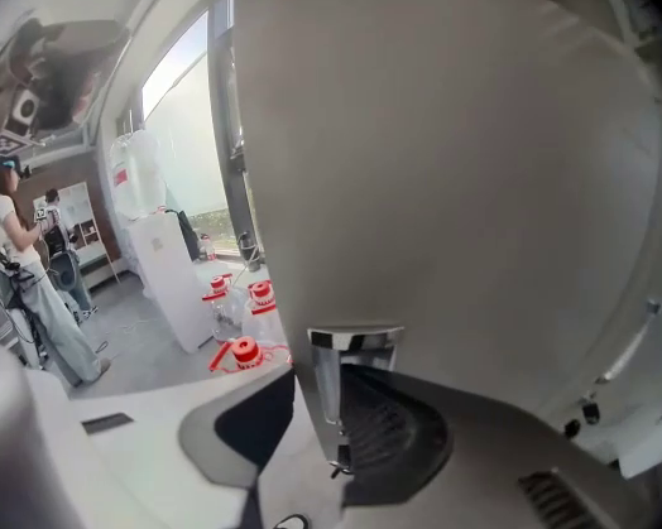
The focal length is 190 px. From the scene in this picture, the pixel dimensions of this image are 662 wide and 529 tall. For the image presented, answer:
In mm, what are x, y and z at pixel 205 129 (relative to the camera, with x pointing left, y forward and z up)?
(872, 1025, 971)

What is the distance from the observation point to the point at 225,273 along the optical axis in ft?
3.887

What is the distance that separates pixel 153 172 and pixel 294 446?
4.308 ft

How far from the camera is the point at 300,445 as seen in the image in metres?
0.347

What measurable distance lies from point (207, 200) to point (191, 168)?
1.054ft

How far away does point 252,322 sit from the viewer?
0.637m

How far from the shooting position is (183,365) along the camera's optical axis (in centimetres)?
75.1

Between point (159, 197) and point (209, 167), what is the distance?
0.505m

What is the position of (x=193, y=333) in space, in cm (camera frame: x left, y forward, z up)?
(83.7, 96.1, -42.6)

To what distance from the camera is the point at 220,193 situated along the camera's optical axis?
121.8cm

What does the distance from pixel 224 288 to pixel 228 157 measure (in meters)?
0.792

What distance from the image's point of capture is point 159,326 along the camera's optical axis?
96.6cm

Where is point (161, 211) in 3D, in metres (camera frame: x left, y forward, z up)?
(0.949, 0.824, 0.308)

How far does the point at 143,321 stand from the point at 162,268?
25.40 inches

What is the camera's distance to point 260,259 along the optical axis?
121.7cm

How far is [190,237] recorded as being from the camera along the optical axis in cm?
142.9

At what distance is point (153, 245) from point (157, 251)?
1.54 inches

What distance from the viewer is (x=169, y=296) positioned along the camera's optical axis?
0.837m
